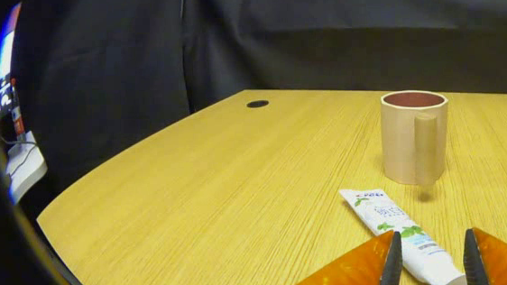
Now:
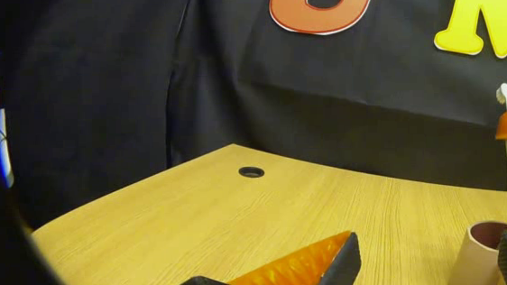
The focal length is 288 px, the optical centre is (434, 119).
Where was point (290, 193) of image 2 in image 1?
[286, 109]
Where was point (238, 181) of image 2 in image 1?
[246, 115]
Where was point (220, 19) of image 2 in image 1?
out of view
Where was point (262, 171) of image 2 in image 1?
[266, 102]
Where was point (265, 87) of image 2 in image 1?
[263, 35]
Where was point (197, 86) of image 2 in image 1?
[206, 49]
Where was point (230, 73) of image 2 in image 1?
[232, 31]
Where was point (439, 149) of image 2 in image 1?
[420, 59]
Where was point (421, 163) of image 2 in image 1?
[406, 74]
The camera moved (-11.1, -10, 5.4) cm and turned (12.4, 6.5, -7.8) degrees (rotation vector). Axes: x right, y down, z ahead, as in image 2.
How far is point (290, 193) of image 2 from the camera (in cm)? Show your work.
Same point in image 1: (286, 109)
Lens distortion: too large to triangulate
Depth by eye ≈ 42.8 cm
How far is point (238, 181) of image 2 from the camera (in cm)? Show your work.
Same point in image 1: (246, 115)
Lens distortion: too large to triangulate
Depth by eye ≈ 40.8 cm
